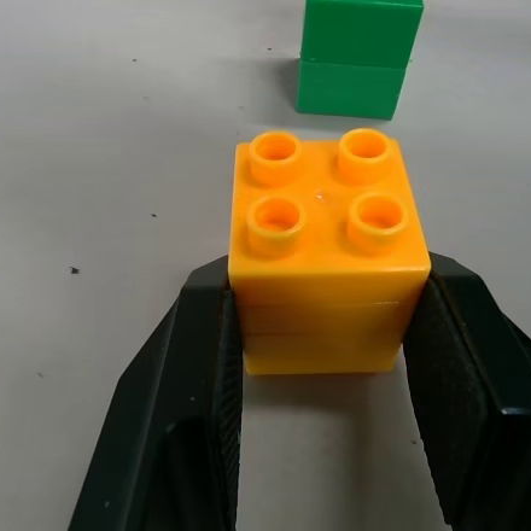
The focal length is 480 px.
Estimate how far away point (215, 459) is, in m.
0.06
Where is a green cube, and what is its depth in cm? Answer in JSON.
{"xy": [365, 0], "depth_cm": 13.0}
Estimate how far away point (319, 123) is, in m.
0.16
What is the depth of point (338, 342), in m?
0.09
